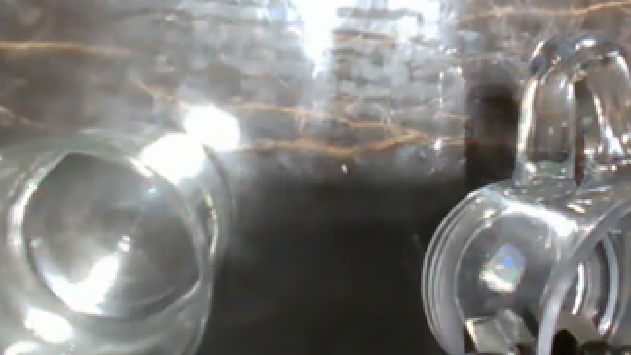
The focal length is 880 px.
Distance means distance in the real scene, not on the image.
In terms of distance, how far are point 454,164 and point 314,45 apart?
0.076 meters

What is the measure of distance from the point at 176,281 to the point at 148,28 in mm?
103

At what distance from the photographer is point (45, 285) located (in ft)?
1.206

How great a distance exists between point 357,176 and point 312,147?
0.87 inches

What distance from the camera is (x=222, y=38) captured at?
35.8 centimetres

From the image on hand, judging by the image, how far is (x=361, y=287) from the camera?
1.216 feet

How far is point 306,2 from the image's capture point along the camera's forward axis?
1.169ft

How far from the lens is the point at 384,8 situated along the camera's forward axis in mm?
357

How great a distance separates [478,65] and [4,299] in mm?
199

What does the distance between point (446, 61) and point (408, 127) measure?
3.2cm

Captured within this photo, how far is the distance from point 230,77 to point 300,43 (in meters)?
0.031

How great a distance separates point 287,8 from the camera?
35.6 cm

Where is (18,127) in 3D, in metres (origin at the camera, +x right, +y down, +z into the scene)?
(-0.118, -0.020, 0.361)

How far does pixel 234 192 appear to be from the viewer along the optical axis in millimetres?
365

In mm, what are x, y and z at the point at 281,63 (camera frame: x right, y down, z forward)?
(-14, -46, 359)

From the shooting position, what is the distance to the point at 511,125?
14.29 inches

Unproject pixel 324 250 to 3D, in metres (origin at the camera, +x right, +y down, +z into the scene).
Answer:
(0.004, 0.030, 0.369)

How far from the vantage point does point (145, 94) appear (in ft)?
1.181
